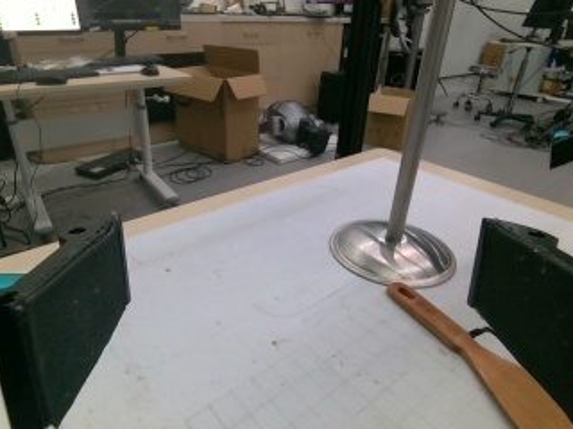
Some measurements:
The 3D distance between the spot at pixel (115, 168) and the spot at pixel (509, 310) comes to 93.0 in.
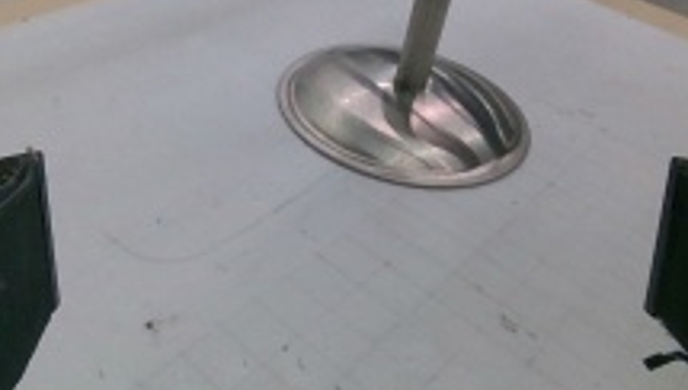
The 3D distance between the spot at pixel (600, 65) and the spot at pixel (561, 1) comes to 4.3 in.
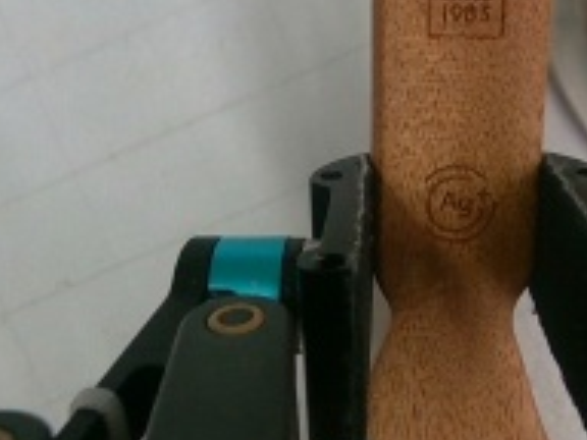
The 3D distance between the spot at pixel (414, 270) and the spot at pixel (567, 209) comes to 0.9 in.
